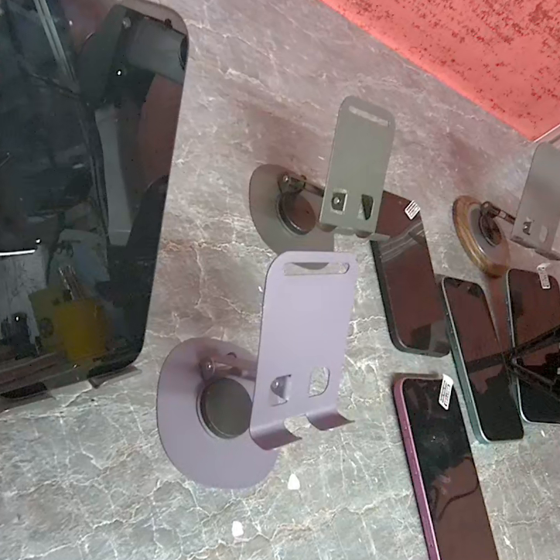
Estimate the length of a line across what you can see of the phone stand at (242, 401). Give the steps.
True span: about 12.2 cm
Endpoints: (173, 463), (352, 305)
Span in pixels = sqrt((352 - 173)^2 + (463 - 305)^2) = 239 px
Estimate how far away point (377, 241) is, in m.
0.449
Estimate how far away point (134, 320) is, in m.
0.244
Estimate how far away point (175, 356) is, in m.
0.299
